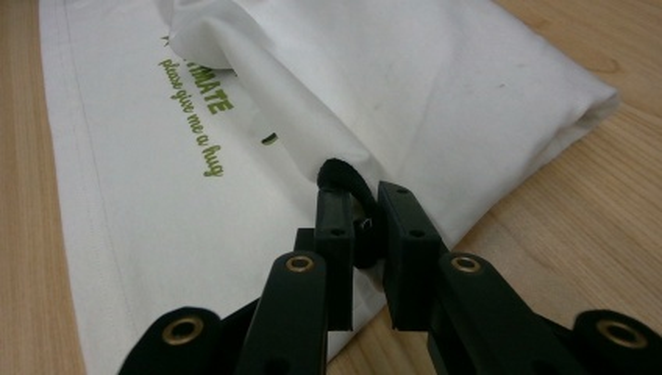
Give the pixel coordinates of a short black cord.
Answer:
[341,172]

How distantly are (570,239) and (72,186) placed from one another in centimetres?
21.4

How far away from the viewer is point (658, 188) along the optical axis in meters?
0.124

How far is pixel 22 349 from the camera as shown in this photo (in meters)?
0.126

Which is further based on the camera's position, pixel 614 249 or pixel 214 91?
pixel 214 91

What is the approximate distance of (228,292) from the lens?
0.124 m

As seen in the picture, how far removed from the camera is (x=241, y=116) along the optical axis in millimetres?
168

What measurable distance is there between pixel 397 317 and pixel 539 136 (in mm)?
79

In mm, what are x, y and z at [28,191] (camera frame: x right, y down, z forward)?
(-148, 2, 166)

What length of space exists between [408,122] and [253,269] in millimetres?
84

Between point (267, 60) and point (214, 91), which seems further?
point (214, 91)

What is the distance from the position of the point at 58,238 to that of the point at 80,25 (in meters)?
0.171

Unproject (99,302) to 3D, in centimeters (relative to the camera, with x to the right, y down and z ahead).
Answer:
(-8.9, 4.4, 13.0)

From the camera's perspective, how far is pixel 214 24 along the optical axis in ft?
0.537

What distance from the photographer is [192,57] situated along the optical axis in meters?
0.185

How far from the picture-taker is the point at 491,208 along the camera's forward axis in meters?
0.112

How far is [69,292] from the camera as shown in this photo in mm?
134

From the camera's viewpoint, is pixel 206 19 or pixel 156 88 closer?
pixel 206 19
